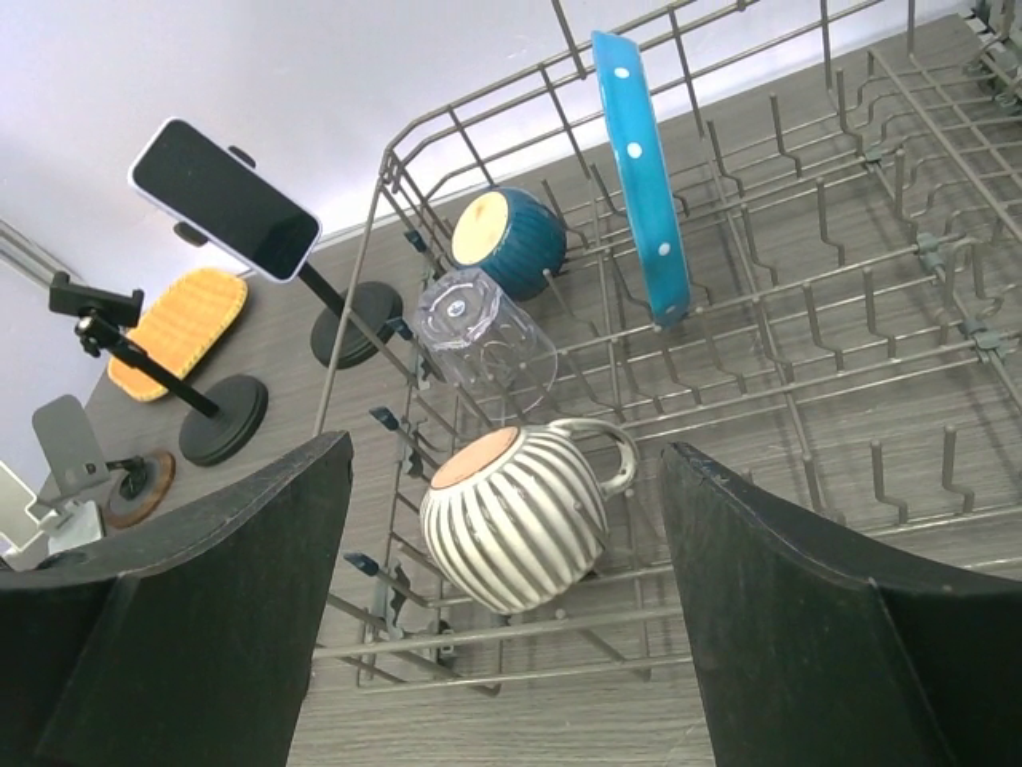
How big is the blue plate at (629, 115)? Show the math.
Real size ≈ 17.4 cm
Edge pixels: (611, 35), (676, 322)
Apparent size = √((676 - 611)² + (322 - 35)²) = 294 px
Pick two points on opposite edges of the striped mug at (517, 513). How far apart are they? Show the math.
Real size ≈ 10.7 cm
Edge pixels: (477, 602), (560, 420)
Apparent size = √((560 - 477)² + (602 - 420)²) = 200 px
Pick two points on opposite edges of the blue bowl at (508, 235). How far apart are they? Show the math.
Real size ≈ 8.8 cm
Edge pixels: (464, 213), (559, 269)
Apparent size = √((559 - 464)² + (269 - 213)²) = 110 px
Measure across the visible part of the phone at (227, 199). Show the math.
Real size ≈ 7.2 cm
Edge pixels: (204, 234), (250, 166)
Apparent size = √((250 - 204)² + (234 - 166)²) = 82 px
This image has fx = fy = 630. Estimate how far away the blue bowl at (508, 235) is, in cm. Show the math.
Distance = focal length × real size / apparent size = 630 × 8.8 / 110 = 50.4 cm
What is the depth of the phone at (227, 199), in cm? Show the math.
Distance = focal length × real size / apparent size = 630 × 7.2 / 82 = 55.3 cm
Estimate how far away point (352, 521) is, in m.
0.529
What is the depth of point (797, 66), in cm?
61.1
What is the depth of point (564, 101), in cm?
70.1
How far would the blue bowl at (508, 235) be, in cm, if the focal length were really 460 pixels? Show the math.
Distance = focal length × real size / apparent size = 460 × 8.8 / 110 = 36.8 cm
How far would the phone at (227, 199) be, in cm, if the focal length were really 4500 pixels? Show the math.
Distance = focal length × real size / apparent size = 4500 × 7.2 / 82 = 395.1 cm
